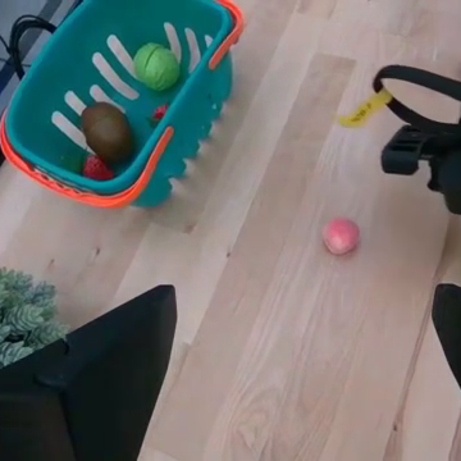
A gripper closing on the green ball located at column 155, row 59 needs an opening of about 50 mm.
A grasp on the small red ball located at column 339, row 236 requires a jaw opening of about 32 mm.
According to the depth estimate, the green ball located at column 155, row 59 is 446 mm from the camera.
